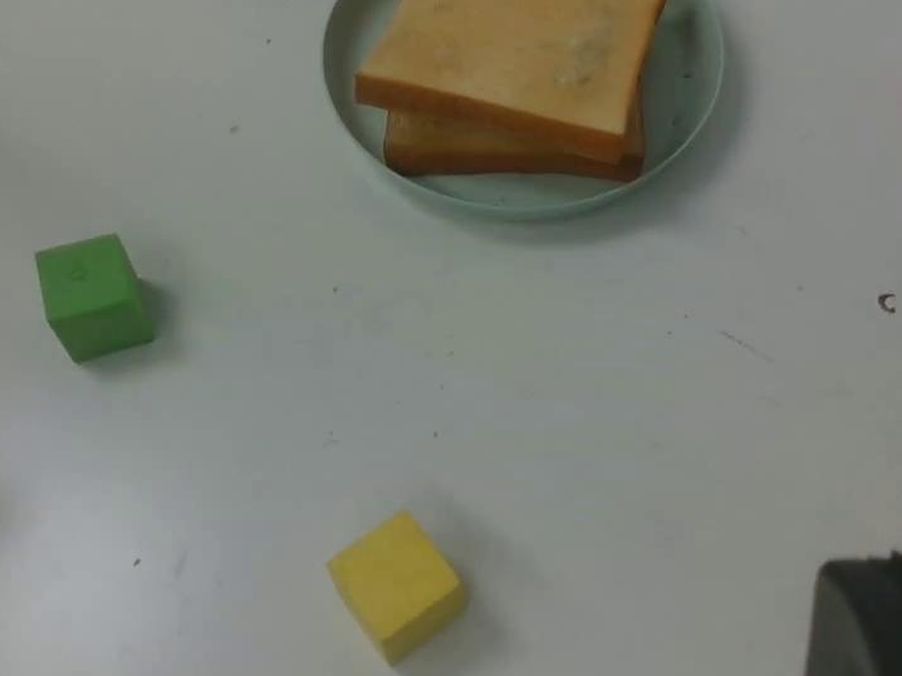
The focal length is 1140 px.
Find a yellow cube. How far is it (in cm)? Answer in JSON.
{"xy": [398, 586], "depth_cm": 39.8}
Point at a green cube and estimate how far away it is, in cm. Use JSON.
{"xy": [97, 313], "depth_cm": 45.8}
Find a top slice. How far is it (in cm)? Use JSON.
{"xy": [510, 49], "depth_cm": 49.4}
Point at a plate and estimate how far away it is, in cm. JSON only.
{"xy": [510, 196], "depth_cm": 51.2}
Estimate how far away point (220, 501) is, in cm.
45.1
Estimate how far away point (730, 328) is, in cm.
48.1
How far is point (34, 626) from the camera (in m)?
0.430
